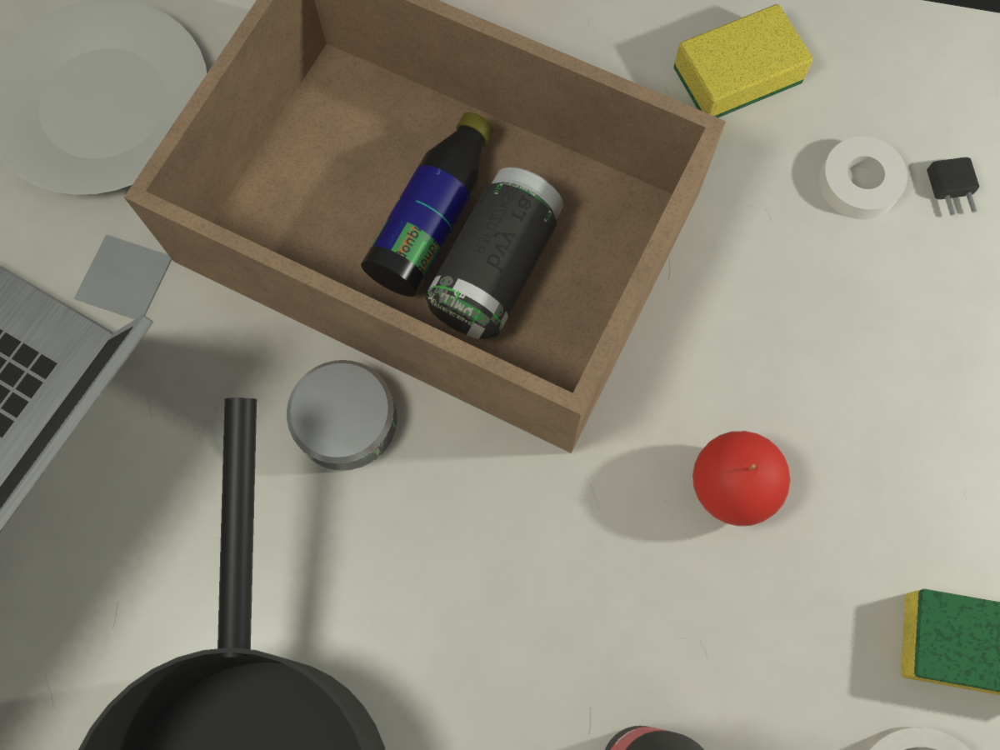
What is the distance between the camera and the bottle seen at <428, 208>? Answer in centimeters. -> 84.0 cm.
How far is the surface at <447, 32> from me, looking through this camera? Answer in centimeters. -> 83.4 cm.
Tell me the distance from the viewpoint to the can seen at <342, 415>. Answer in centimeters. -> 80.8 cm.
